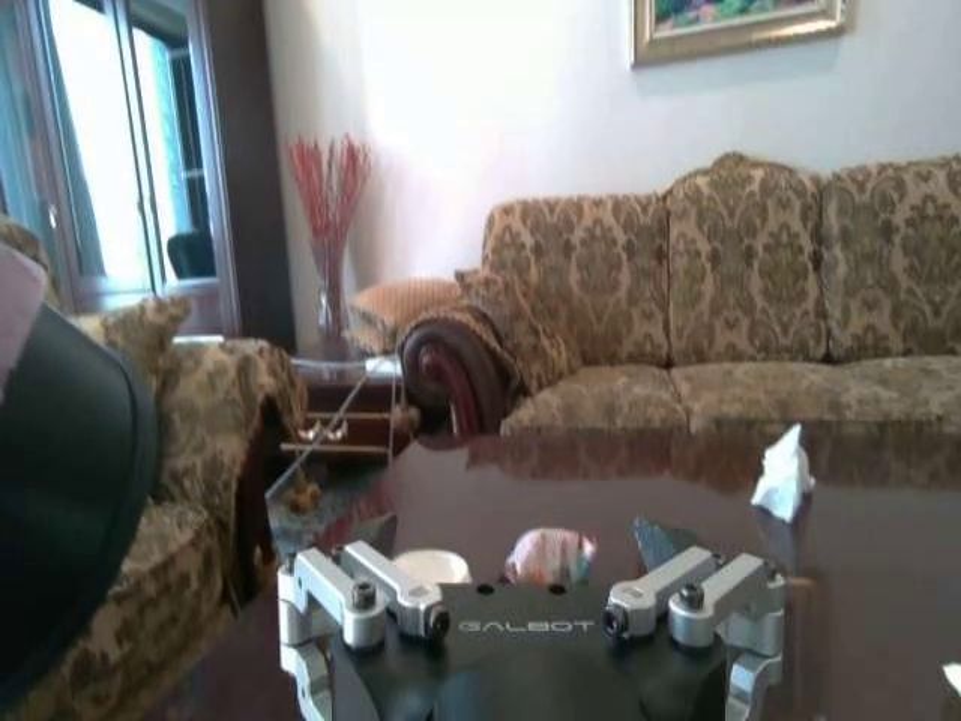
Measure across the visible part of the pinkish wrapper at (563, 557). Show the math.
Actual span ~ 8.8 cm
Opposite edges: (509, 557), (593, 557)
Apparent span = 593 - 509 = 84 px
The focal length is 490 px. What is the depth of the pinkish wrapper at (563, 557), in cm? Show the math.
Depth = focal length * actual span / apparent span = 490 * 8.8 / 84 = 51.3 cm
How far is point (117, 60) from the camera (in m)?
2.252
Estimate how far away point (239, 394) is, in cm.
107.4
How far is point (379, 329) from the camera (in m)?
1.887
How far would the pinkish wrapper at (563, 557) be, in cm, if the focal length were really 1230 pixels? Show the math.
Depth = focal length * actual span / apparent span = 1230 * 8.8 / 84 = 128.9 cm
